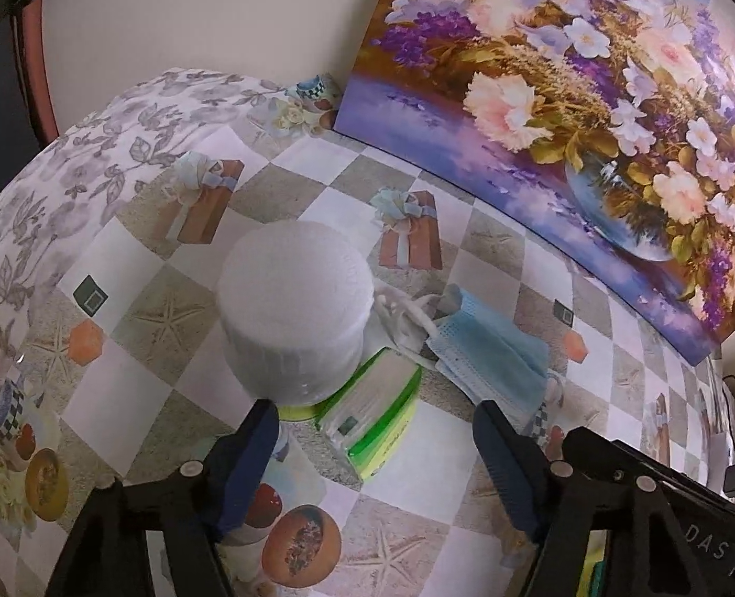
1. Depth reading at the green tissue pack at column 375, row 422?
approximately 0.116m
2. whether the spot at column 572, row 198 is farther from the viewer than the spot at column 119, row 407
(Y/N)
Y
3. Of the spot at column 608, row 383 and the spot at column 273, row 58, which lies nearer to the camera?
the spot at column 608, row 383
4. I want to know how far the spot at column 547, row 321 is from the camera.
approximately 0.245m
5. what is distance of the spot at column 462, row 303 to the camera
approximately 0.193m
6. How far back from the lens is the spot at column 394, row 113?
approximately 0.284m
7. How distant is the green tissue pack at column 375, row 422 from the spot at column 273, row 58?
approximately 0.471m
8. What is the distance between the spot at column 394, row 113 and the spot at column 462, row 303, measured point to point?
approximately 0.213m
